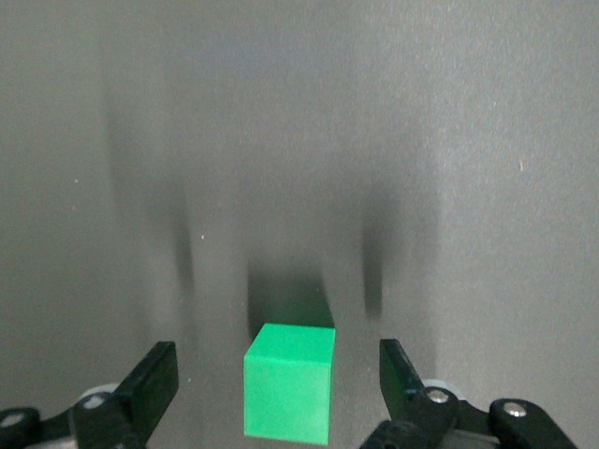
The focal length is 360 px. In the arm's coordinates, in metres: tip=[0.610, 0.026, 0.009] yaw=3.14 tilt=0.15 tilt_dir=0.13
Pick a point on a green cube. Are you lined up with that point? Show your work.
Green cube: pixel (287, 360)
Going straight down, the gripper lands at: (279, 365)
Error right in the image ≈ 0.008 m
Error up in the image ≈ 0.013 m
Image right, in the arm's axes = (cos(yaw), sin(yaw)) = (cos(3.14), sin(3.14)) = (-1.000, 0.002)
Image up, in the arm's axes = (-sin(yaw), cos(yaw)) = (-0.002, -1.000)
Move = error right × image right + error up × image up = 0.008 × (-1.000, 0.002) + 0.013 × (-0.002, -1.000) = (-0.008, -0.013) m
Goal = tip + move = (0.610, 0.026) + (-0.008, -0.013) = (0.602, 0.013) m
Distance to move = √((-0.008)² + (-0.013)²) = 0.015 m
Lined up (within 0.02 m)? 0.015 < 0.02, so yes
